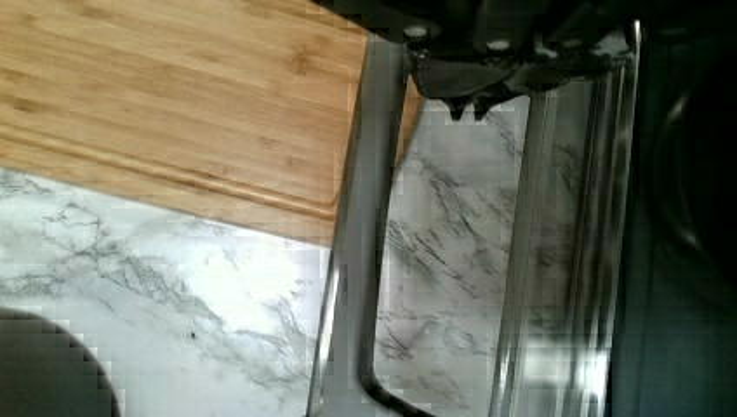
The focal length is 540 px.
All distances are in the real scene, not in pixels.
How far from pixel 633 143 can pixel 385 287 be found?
17.0cm

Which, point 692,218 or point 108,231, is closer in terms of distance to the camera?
point 692,218

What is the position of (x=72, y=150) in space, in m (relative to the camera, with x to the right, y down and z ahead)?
(-0.176, -0.031, 0.311)

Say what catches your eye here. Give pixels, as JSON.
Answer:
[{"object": "glass", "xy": [452, 261]}, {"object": "bar handle", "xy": [362, 216]}]

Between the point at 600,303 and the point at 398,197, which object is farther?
the point at 398,197

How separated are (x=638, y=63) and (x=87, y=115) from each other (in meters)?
0.327

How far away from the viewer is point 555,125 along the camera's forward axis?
1.159 ft

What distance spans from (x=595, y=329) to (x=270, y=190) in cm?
20.3

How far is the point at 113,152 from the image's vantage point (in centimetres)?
31.3

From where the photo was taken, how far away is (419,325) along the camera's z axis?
1.090ft

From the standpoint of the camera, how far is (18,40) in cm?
31.8

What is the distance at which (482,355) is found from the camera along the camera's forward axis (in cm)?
33.2

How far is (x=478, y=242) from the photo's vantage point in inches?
13.55

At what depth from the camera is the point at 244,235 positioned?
0.332 meters

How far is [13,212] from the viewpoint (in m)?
0.321

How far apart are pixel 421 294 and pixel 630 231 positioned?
128 mm

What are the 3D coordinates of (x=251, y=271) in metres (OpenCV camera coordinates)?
(-0.077, 0.042, 0.328)
